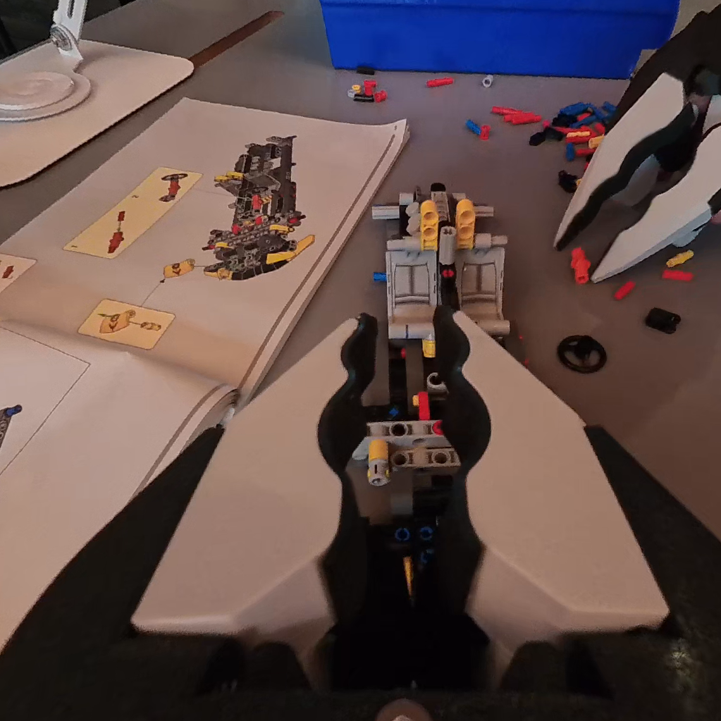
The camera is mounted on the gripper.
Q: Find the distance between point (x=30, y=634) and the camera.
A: About 6.5 cm.
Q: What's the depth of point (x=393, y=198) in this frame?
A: Roughly 34.0 cm from the viewpoint.
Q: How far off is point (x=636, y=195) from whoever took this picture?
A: Looks like 30.9 cm.
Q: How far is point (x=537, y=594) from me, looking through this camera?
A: The depth is 6.3 cm.
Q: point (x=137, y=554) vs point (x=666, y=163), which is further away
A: Point (x=666, y=163), I'd say.
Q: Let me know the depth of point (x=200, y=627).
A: I'd say 6.4 cm.
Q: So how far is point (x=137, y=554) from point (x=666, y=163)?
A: roughly 34.6 cm
